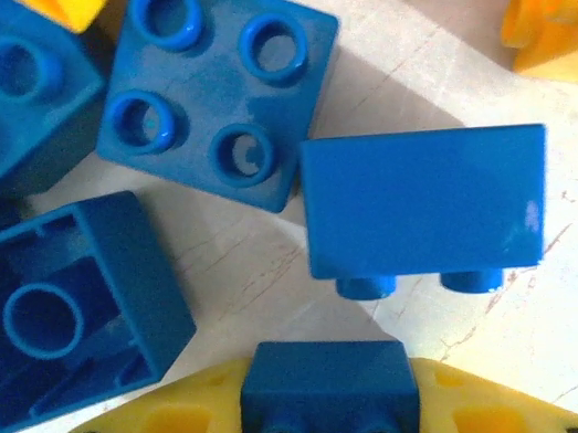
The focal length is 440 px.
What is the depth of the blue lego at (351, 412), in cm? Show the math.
Real size ≈ 2.9 cm
Opposite edges: (241, 412), (419, 412)
Size in the image = 419 - 241 = 178 px
Depth = focal length * real size / size in the image = 440 * 2.9 / 178 = 7.2 cm
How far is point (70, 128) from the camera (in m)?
0.07
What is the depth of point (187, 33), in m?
0.06
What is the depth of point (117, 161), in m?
0.07
